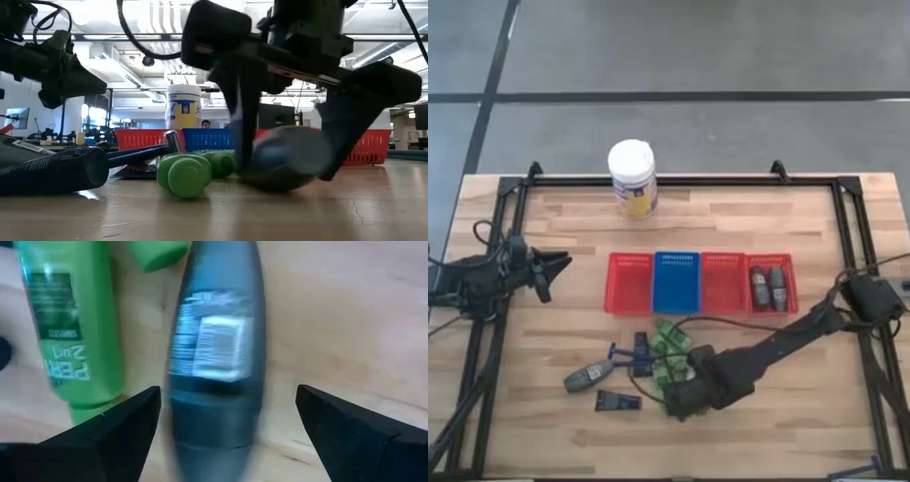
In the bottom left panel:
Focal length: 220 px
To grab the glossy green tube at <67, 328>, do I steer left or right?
left

